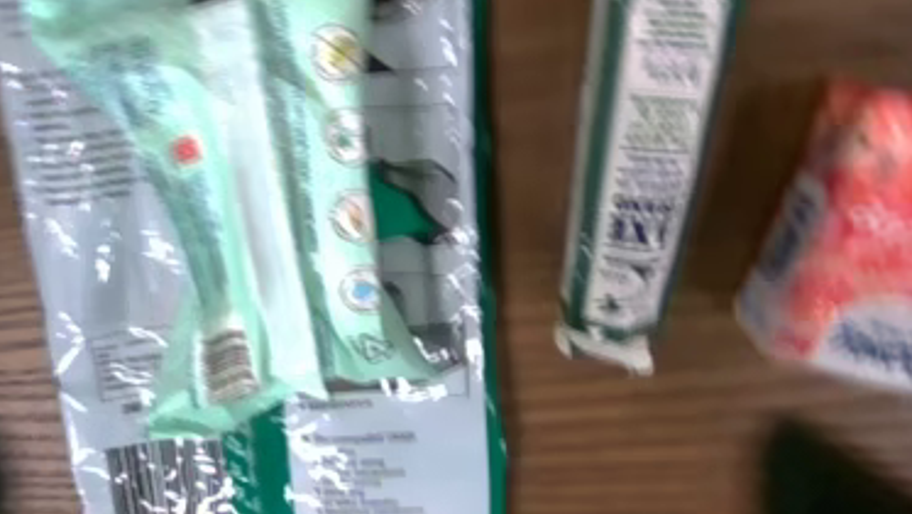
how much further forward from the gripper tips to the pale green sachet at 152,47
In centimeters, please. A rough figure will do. 10
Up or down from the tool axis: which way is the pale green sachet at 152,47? up
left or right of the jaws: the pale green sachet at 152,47 left
